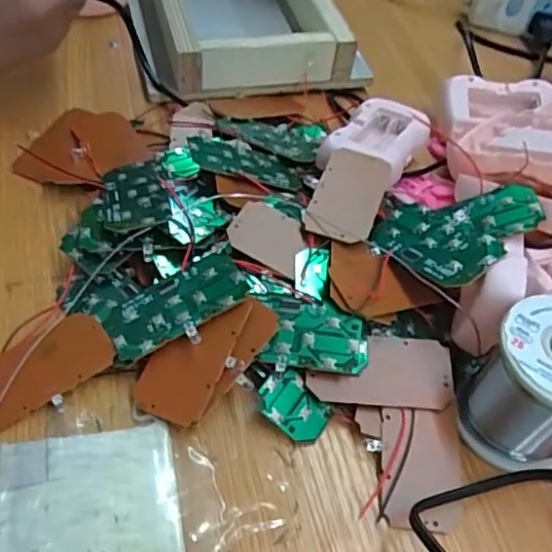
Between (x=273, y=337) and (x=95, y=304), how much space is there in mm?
100

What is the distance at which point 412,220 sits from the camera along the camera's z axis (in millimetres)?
347

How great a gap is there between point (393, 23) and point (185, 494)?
0.576 metres

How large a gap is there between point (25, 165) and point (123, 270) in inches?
4.61

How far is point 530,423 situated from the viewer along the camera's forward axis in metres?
0.283

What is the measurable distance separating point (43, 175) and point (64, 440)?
0.622ft

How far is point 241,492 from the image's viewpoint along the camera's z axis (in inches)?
10.48

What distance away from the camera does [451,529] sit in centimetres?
26.8

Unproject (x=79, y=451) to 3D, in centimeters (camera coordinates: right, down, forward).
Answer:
(-9.2, 8.2, 26.3)

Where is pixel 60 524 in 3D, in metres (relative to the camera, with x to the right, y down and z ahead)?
(-0.093, 0.108, 0.239)

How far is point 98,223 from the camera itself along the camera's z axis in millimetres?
339

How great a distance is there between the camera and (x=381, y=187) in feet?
1.202

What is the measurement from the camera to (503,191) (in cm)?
33.8

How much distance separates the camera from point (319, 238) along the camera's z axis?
0.340 m

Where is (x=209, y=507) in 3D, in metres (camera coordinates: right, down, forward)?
(-0.030, 0.106, 0.257)

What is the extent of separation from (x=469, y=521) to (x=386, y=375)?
0.258ft

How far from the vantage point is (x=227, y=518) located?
0.840ft
